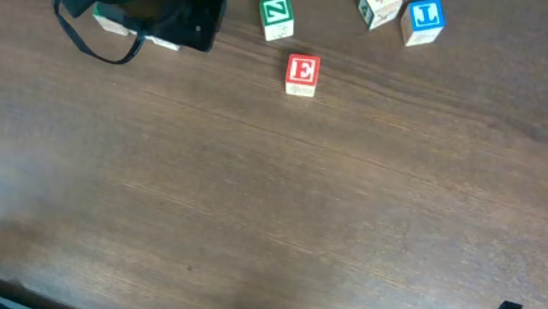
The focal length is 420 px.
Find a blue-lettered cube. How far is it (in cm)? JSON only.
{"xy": [421, 21], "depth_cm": 40.5}
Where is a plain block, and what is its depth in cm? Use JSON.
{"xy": [379, 1], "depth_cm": 41.2}
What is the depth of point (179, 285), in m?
0.433
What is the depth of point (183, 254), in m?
0.436
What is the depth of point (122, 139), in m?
0.457
